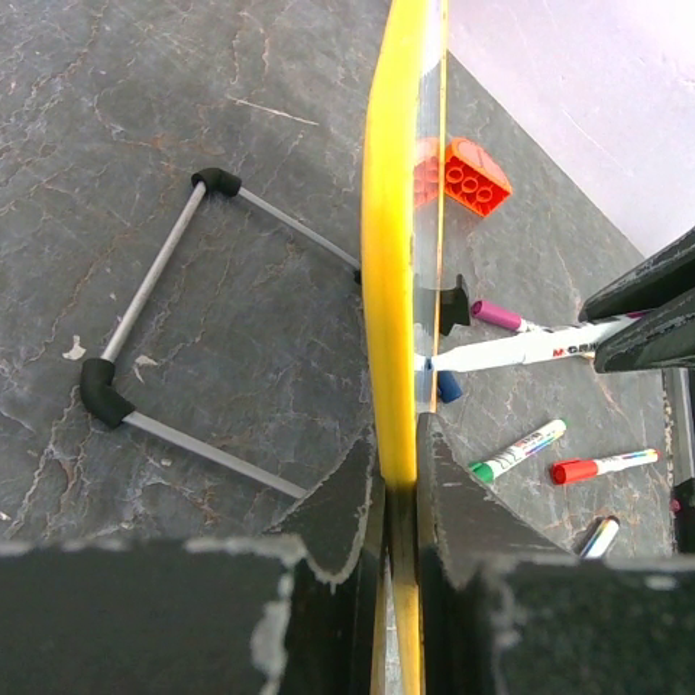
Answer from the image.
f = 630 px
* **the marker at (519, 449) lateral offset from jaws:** 0.063 meters right
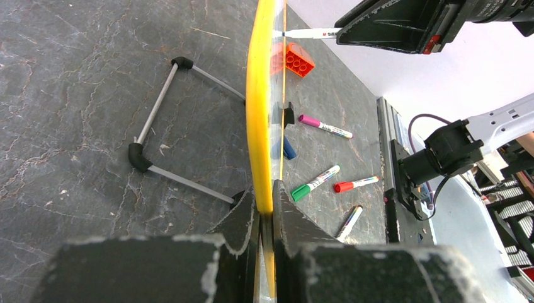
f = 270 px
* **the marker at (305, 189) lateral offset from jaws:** 0.043 meters right
